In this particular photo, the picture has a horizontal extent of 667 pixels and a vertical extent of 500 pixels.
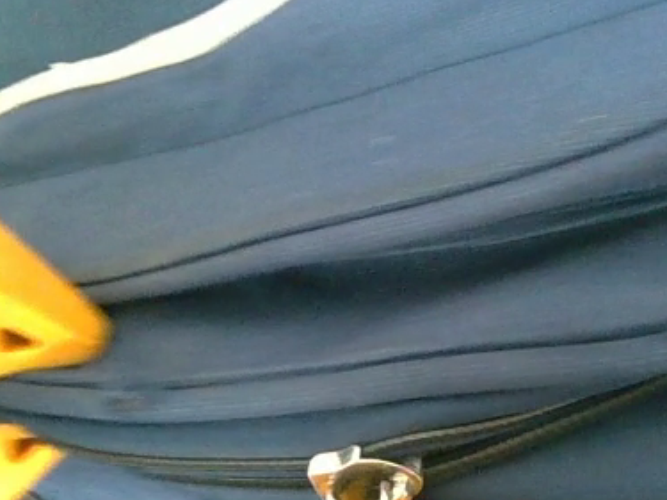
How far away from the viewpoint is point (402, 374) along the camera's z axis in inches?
3.77

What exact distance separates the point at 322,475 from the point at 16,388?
0.058 m

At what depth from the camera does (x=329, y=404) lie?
0.099 m

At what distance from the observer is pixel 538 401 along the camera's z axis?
0.302 feet

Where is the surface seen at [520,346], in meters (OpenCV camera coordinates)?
(0.025, 0.013, 0.092)

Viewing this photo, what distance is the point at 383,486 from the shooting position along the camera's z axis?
0.087m

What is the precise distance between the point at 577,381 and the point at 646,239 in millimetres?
21

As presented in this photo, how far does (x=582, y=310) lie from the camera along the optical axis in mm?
90

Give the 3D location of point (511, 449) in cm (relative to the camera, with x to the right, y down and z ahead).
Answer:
(2.5, 2.8, 9.4)

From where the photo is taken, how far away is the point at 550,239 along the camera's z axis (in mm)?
95

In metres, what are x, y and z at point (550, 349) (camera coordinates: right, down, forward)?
(0.029, 0.013, 0.091)

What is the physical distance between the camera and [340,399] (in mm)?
98

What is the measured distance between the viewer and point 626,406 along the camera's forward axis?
3.63 inches

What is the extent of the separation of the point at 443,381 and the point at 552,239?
0.082ft

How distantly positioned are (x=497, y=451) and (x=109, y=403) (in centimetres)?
6.3

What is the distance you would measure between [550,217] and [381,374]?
0.105 feet

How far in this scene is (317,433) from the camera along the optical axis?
3.96 inches
